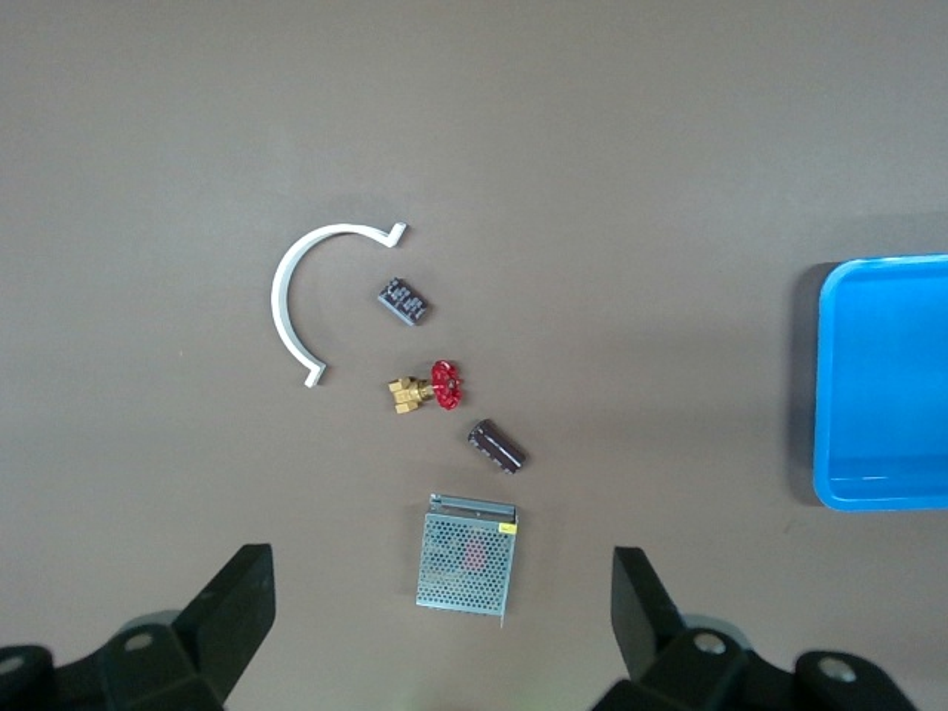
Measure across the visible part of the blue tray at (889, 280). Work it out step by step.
Physical size ≈ 26.1 cm
Opposite edges: (880, 259), (880, 510)
Size in pixels = 510 − 259 = 251 px
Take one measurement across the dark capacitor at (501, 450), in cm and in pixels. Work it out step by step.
Physical size ≈ 6.5 cm
Opposite edges: (474, 426), (519, 467)
Size in pixels = √((519 − 474)² + (467 − 426)²) = 61 px
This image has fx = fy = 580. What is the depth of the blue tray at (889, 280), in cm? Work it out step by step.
Depth = focal length × physical size ÷ size in pixels = 580 × 26.1 ÷ 251 = 60.3 cm
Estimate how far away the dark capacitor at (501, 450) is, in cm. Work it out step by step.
Depth = focal length × physical size ÷ size in pixels = 580 × 6.5 ÷ 61 = 61.8 cm
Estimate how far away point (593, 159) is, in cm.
58.8
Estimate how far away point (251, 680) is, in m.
0.697
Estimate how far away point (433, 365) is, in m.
0.628
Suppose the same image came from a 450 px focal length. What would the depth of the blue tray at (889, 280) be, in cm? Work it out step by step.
Depth = focal length × physical size ÷ size in pixels = 450 × 26.1 ÷ 251 = 46.8 cm
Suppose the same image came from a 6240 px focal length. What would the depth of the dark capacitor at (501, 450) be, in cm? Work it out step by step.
Depth = focal length × physical size ÷ size in pixels = 6240 × 6.5 ÷ 61 = 664.9 cm
